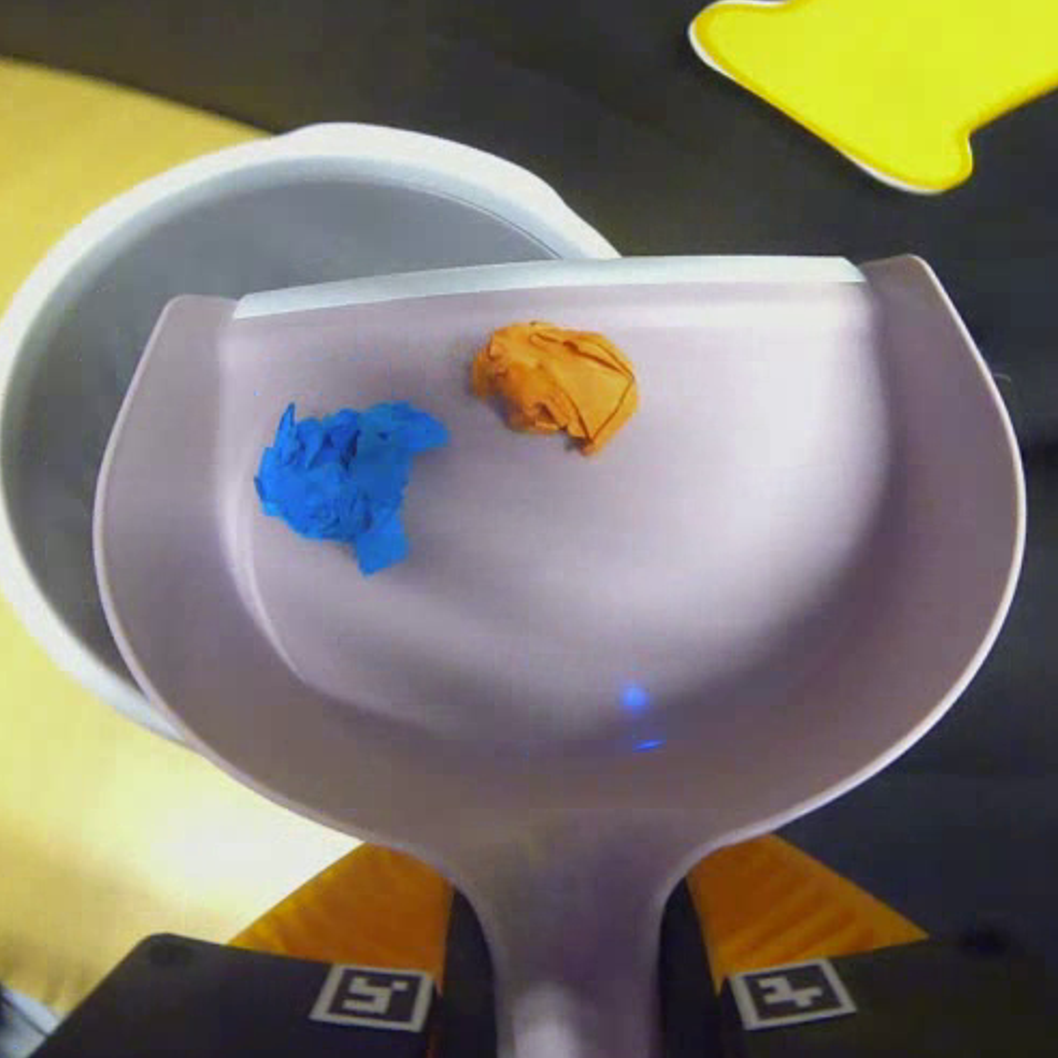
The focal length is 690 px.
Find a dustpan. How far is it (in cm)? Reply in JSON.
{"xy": [585, 611], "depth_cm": 15.0}
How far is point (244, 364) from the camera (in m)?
0.160
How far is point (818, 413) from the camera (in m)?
0.155
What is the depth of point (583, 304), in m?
0.154
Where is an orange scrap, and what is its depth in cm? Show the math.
Pixel: (558, 381)
Edges: (477, 351), (634, 410)
Apparent size = √((634 − 477)² + (410 − 351)²) = 168 px
Physical size ≈ 3.8 cm
Depth = focal length × physical size ÷ apparent size = 690 × 3.8 ÷ 168 = 15.6 cm
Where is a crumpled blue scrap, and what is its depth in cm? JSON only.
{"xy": [345, 476], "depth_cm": 15.1}
